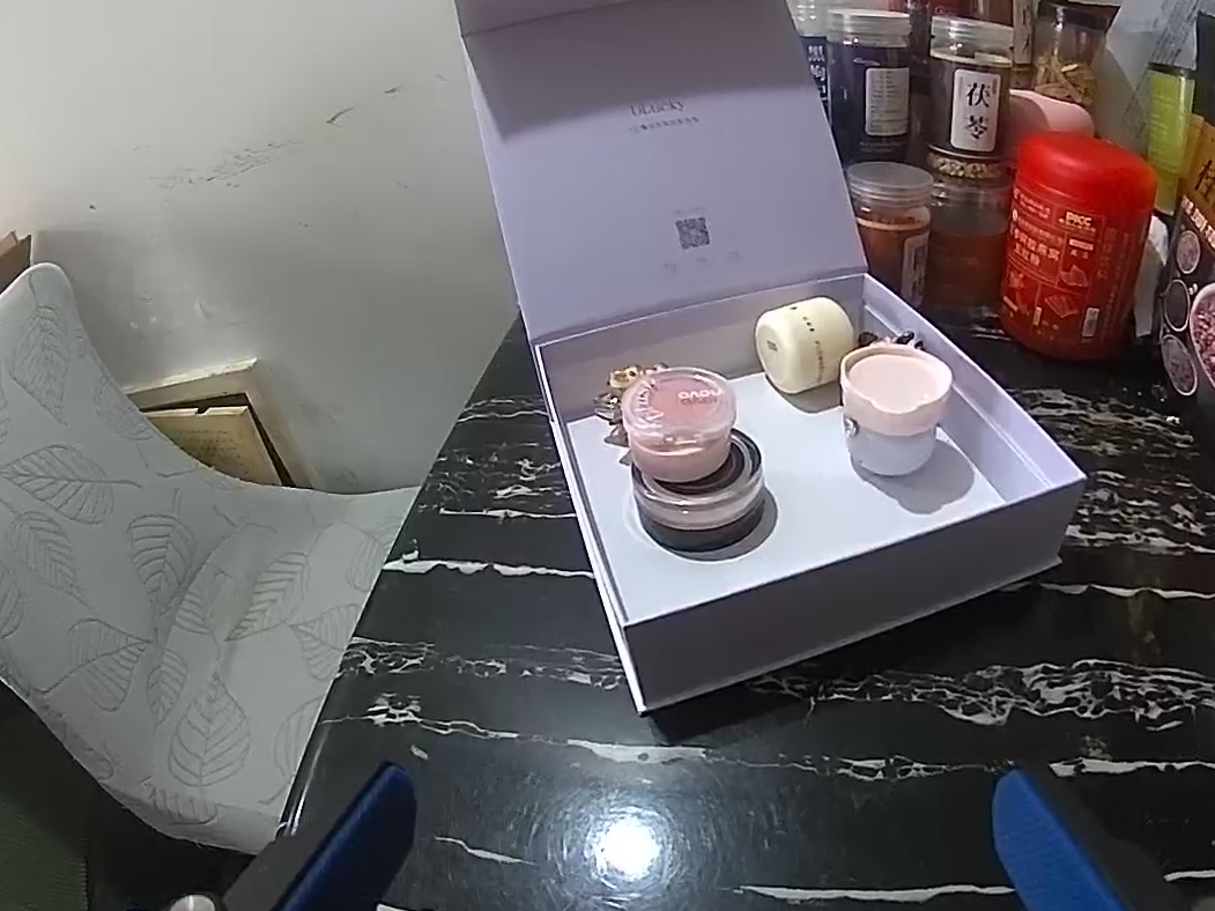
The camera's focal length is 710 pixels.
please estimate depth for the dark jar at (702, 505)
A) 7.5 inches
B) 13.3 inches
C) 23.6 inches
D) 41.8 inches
B
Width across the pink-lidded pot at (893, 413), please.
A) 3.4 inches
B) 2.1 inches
B
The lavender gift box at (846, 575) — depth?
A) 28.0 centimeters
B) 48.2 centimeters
A
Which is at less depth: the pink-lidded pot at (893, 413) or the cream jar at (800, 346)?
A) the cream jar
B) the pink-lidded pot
B
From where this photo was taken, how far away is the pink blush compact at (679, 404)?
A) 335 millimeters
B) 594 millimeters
A
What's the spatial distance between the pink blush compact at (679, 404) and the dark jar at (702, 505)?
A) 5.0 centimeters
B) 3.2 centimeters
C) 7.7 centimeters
A
